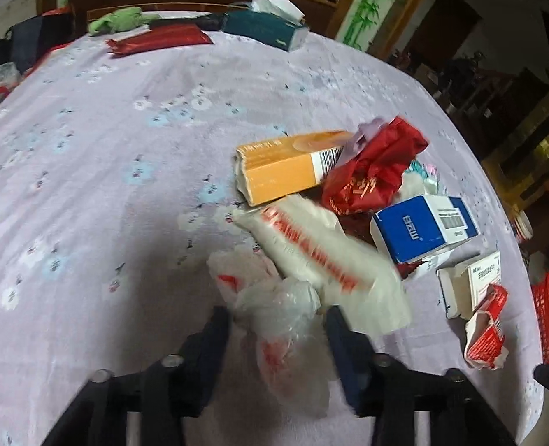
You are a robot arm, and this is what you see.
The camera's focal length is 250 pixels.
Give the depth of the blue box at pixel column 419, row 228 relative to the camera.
13 cm
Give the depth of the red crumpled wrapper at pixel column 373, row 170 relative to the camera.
15 cm
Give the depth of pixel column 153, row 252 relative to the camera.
15 cm
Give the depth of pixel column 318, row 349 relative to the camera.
10 cm
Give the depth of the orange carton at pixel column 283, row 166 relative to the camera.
16 cm
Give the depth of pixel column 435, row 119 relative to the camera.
44 cm
